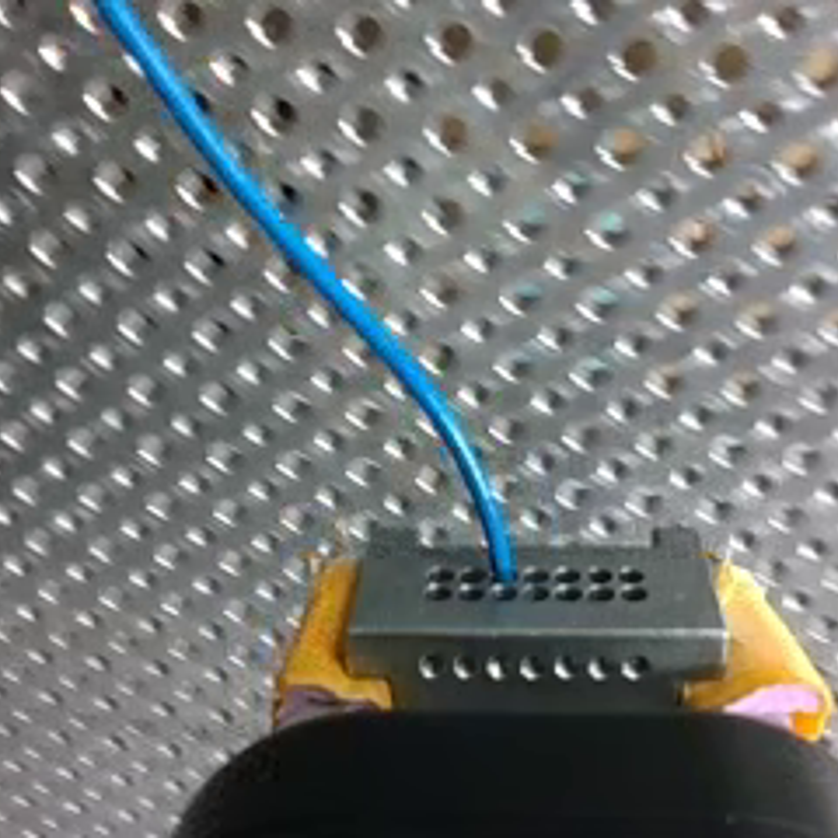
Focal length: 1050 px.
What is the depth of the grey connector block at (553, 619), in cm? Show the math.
Real size ≈ 4.0 cm
Edge pixels: (350, 619), (721, 619)
Size in pixels = 721 - 350 = 371 px
Depth = focal length * real size / size in pixels = 1050 * 4.0 / 371 = 11.3 cm
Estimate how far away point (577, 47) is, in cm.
22.9
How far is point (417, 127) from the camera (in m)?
0.24
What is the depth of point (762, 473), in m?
0.29
